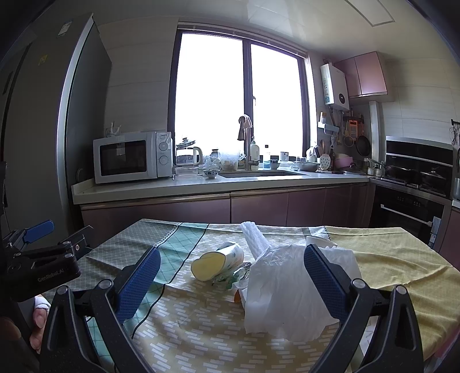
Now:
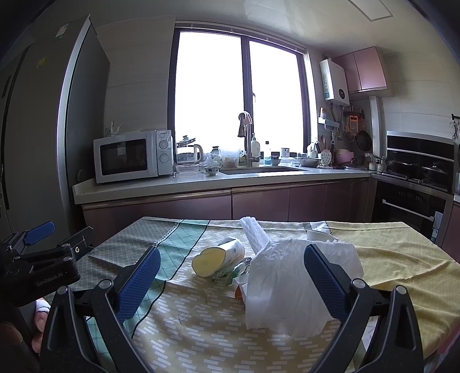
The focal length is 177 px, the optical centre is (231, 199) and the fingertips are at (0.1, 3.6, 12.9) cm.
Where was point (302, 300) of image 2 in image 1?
[302, 305]
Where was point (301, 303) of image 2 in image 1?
[301, 308]
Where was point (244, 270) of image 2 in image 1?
[243, 275]
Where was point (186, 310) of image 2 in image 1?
[185, 314]
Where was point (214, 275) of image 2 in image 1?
[213, 279]
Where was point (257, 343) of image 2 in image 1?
[256, 347]
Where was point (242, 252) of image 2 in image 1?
[241, 256]
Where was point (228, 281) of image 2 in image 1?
[227, 285]
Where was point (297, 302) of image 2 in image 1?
[296, 308]
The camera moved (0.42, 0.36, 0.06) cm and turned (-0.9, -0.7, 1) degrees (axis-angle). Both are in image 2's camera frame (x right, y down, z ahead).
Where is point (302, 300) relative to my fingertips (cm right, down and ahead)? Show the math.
Match in image 1: (302, 305)
Lens distortion: too large to triangulate
Estimated depth ≈ 16.8 cm
Right of the camera ≈ 8.2 cm
Down from the camera ≈ 11.8 cm
Offset = (right, down, depth) - fingertips = (8.2, 11.8, 16.8) - (0.1, 3.6, 12.9) = (8.1, 8.2, 3.9) cm
Would closing now pinch that exact spot? no
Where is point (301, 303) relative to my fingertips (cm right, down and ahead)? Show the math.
Match in image 1: (301, 308)
Lens distortion: too large to triangulate
Estimated depth ≈ 16.7 cm
Right of the camera ≈ 8.2 cm
Down from the camera ≈ 12.2 cm
Offset = (right, down, depth) - fingertips = (8.2, 12.2, 16.7) - (0.1, 3.6, 12.9) = (8.1, 8.6, 3.8) cm
Would closing now pinch that exact spot? no
